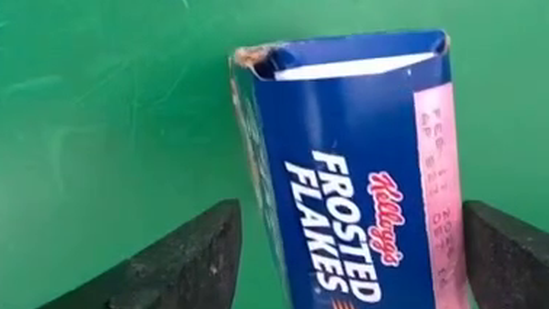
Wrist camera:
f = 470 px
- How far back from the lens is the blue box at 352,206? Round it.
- 9 cm
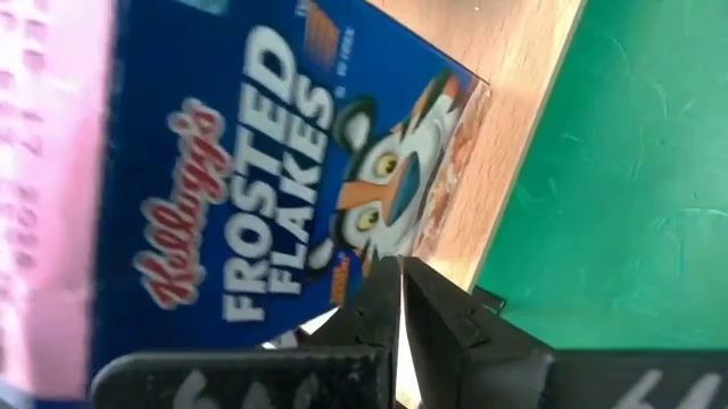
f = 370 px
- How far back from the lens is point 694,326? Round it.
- 22 cm
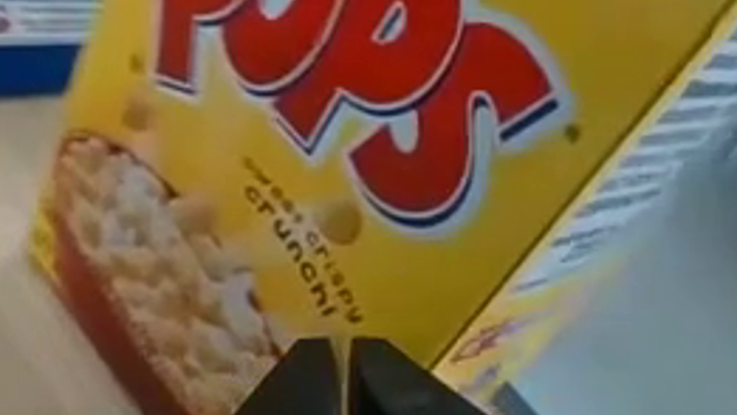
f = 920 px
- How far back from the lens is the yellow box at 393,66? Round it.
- 10 cm
